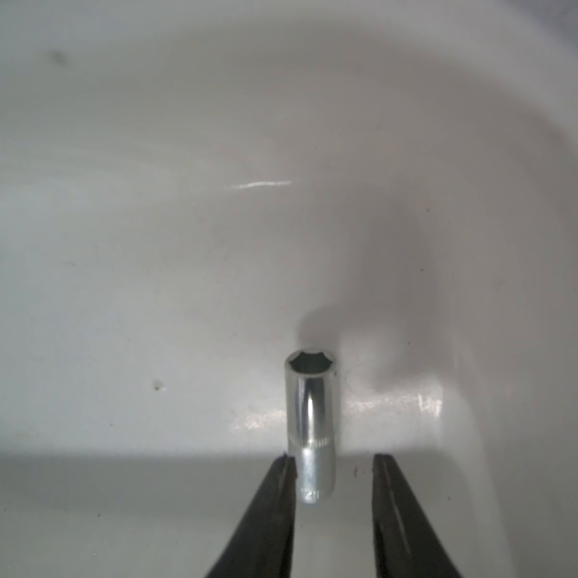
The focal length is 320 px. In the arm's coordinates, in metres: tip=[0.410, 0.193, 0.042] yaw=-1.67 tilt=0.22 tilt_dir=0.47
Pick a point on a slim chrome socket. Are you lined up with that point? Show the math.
Slim chrome socket: pixel (311, 415)
Going straight down, the gripper lands at: (345, 419)
Gap right in the image ≈ -0.011 m
Gap up in the image ≈ 0.007 m
Image right, in the arm's axes = (cos(yaw), sin(yaw)) = (cos(-1.67), sin(-1.67)) = (-0.099, -0.995)
Image up, in the arm's axes = (-sin(yaw), cos(yaw)) = (0.995, -0.099)
Move = gap right × image right + gap up × image up = -0.011 × (-0.099, -0.995) + 0.007 × (0.995, -0.099) = (0.008, 0.010) m
Target = tip + move = (0.410, 0.193) + (0.008, 0.010) = (0.418, 0.203) m
Distance to move = √(0.008² + 0.010²) = 0.013 m
Lined up (within 0.02 m)? 0.013 < 0.02, so yes
